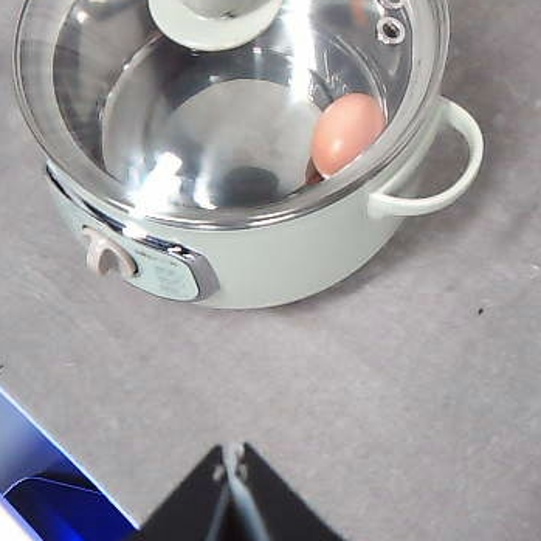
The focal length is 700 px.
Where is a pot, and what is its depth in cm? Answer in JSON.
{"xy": [268, 254], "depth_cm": 38.6}
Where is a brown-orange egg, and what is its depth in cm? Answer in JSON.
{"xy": [348, 132], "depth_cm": 43.4}
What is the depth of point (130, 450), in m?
0.461
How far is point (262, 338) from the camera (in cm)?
47.8
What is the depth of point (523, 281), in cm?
47.3
